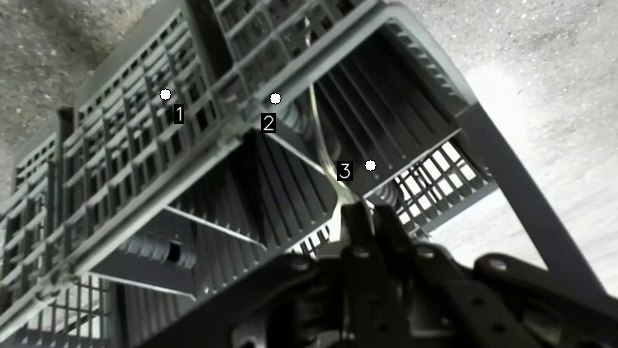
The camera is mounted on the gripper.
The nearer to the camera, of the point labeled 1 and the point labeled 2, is the point labeled 2.
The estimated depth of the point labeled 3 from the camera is 7.2 inches.
